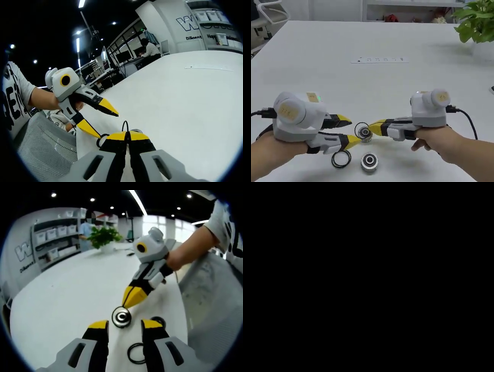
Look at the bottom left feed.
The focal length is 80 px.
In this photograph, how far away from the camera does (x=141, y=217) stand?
12.305 ft

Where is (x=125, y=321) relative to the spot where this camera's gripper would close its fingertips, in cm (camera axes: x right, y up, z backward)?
(0.1, -2.3, -4.3)

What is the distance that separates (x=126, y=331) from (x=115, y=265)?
0.403 metres

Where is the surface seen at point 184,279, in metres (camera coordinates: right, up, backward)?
(0.257, 0.016, -0.266)

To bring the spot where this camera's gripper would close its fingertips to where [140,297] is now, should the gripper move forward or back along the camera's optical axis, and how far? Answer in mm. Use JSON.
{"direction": "forward", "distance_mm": 36}

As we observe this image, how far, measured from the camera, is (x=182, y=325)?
14.2cm

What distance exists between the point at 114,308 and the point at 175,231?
215.46 inches

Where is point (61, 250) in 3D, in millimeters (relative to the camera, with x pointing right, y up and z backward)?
(-1761, 922, -1665)

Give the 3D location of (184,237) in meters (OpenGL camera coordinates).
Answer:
(3.753, 2.759, -3.260)

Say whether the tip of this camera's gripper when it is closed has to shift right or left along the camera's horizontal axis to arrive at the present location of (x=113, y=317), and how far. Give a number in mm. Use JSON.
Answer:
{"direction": "left", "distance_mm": 27}

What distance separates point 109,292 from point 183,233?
219.91 inches

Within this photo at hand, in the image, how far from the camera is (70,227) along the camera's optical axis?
1445 millimetres

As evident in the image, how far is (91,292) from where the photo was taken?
0.903ft

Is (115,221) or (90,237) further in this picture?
(115,221)

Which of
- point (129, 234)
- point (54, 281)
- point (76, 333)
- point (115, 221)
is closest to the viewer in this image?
point (76, 333)

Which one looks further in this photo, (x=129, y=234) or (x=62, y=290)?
(x=129, y=234)

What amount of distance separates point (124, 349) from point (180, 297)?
233mm

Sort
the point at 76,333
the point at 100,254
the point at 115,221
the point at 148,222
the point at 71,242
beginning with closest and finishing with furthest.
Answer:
the point at 76,333 < the point at 100,254 < the point at 71,242 < the point at 115,221 < the point at 148,222

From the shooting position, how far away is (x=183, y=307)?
0.617 feet

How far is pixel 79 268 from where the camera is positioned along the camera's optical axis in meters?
0.497

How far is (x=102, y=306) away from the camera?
21.9 centimetres

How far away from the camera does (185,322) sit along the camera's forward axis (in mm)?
147

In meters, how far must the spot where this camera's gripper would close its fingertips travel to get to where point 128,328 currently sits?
0.062

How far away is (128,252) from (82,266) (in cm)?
49.0

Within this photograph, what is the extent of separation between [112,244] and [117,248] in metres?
0.299

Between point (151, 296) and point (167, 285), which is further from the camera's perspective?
point (167, 285)

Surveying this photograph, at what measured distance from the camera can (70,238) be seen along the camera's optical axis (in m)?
1.989
